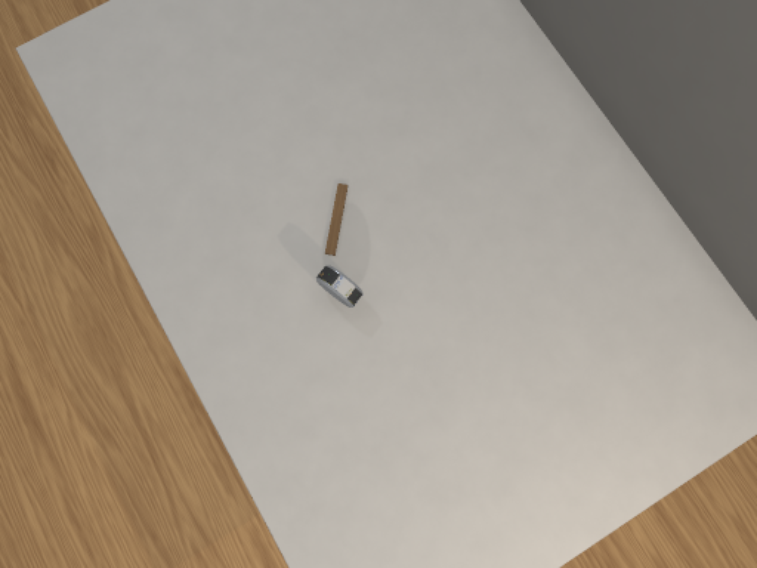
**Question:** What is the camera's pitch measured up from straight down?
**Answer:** 11°.

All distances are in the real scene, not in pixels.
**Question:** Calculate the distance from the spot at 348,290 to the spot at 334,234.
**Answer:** 144 mm.

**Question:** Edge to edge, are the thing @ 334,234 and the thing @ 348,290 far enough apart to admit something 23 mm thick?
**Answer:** Yes.

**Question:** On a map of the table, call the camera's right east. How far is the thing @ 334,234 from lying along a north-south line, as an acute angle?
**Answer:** 10°.

